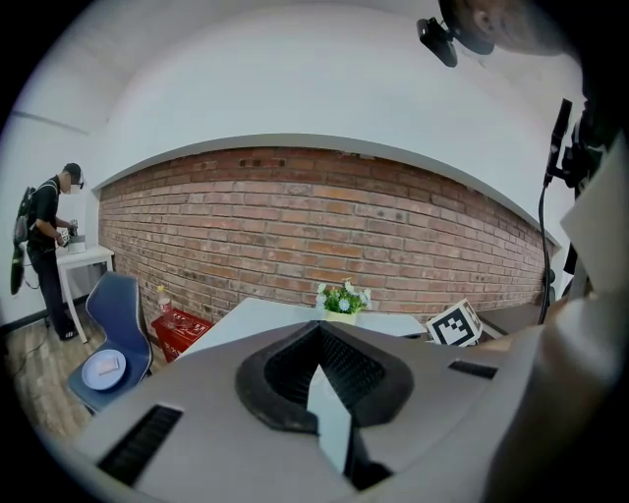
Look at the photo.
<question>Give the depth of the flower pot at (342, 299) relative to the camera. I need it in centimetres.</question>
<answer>45.0 centimetres</answer>
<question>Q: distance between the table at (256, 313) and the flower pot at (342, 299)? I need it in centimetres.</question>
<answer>34.0 centimetres</answer>
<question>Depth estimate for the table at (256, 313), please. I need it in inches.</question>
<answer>21.0 inches</answer>
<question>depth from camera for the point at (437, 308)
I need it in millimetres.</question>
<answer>610 millimetres</answer>
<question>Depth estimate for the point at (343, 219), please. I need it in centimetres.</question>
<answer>59.6 centimetres</answer>
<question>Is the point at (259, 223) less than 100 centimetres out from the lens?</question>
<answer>Yes</answer>
